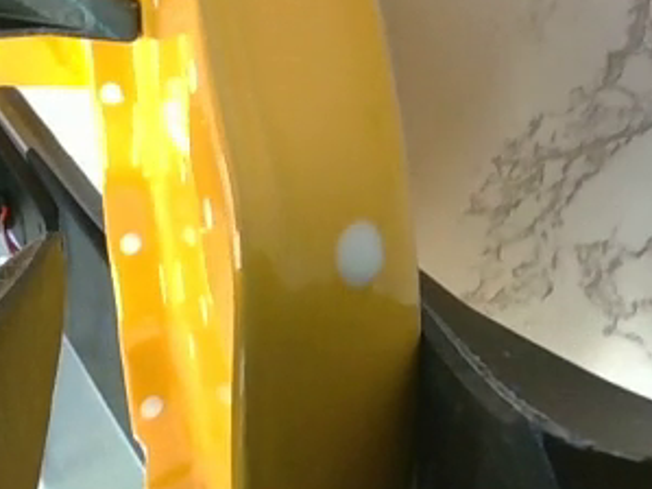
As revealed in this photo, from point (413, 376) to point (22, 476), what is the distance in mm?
53

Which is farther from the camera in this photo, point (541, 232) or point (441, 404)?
point (541, 232)

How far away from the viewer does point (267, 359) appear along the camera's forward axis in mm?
93

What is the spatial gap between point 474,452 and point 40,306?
6.6 cm

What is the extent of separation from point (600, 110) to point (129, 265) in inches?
6.21

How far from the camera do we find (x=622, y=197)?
0.14m

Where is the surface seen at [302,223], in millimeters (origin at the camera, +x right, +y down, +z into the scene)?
(-3, -2, 92)

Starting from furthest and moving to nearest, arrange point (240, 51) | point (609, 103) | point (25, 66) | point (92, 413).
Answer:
point (92, 413) → point (25, 66) → point (609, 103) → point (240, 51)

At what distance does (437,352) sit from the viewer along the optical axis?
0.326 feet

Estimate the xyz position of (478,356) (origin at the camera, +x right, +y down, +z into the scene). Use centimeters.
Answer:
(1.6, 1.2, 9.6)

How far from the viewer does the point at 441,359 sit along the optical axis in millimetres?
97

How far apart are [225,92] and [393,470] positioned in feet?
0.17

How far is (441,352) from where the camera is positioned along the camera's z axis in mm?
99

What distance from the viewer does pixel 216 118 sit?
0.09 meters

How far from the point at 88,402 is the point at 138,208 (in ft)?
1.06

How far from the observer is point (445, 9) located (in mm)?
160

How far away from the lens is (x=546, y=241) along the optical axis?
163 millimetres

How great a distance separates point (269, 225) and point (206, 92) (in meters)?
0.02

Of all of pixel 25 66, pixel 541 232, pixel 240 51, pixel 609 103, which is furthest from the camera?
pixel 25 66

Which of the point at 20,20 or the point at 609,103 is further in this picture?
the point at 20,20

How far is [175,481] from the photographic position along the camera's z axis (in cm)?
23.1

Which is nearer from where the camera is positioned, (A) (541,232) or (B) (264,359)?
(B) (264,359)

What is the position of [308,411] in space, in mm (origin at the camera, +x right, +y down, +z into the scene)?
(-2, 18, 98)
